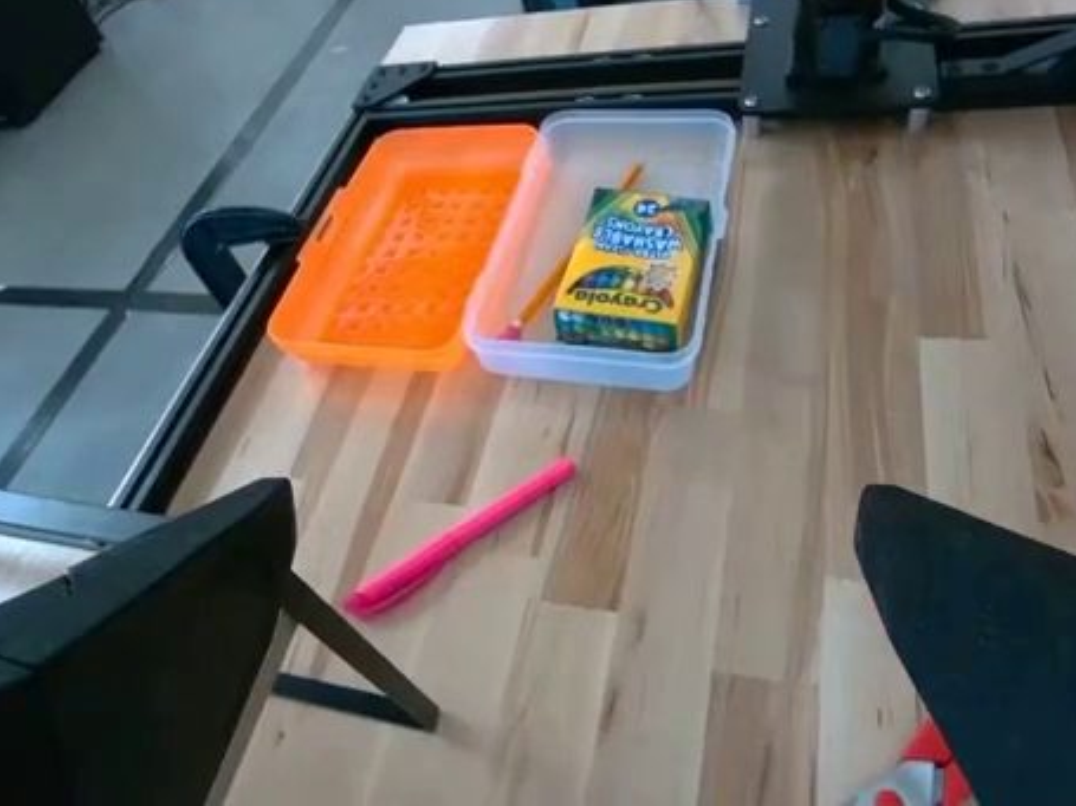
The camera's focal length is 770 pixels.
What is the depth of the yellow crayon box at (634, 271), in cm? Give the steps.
True span ≈ 7.6 cm
Opposite edges: (569, 257), (694, 285)
Span in the image = √((694 − 569)² + (285 − 257)²) = 128 px
Depth = focal length × true span / span in the image = 770 × 7.6 / 128 = 45.7 cm
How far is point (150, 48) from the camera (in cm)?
326.9
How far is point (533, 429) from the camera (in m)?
0.43
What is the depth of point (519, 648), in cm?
35.8
